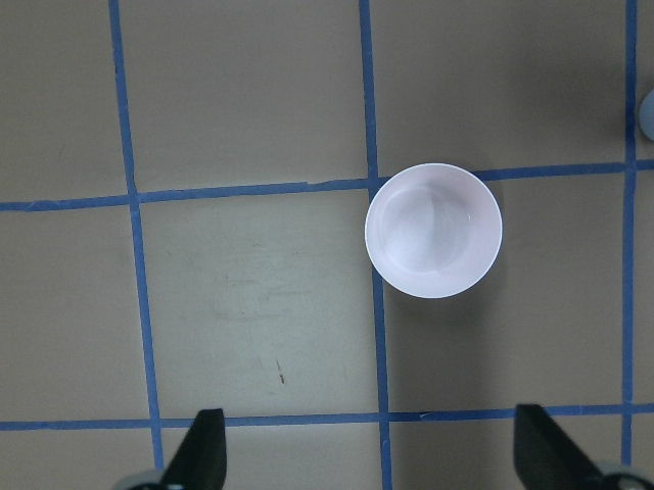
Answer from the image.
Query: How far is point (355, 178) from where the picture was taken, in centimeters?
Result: About 45.9 centimeters.
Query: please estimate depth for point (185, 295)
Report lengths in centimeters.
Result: About 48.3 centimeters.
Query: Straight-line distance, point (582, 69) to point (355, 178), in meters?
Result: About 0.231 meters.
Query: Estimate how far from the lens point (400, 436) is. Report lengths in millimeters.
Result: About 485 millimeters.
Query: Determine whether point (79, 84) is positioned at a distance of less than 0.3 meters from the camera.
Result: No.
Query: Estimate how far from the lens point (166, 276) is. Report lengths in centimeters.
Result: About 48.2 centimeters.
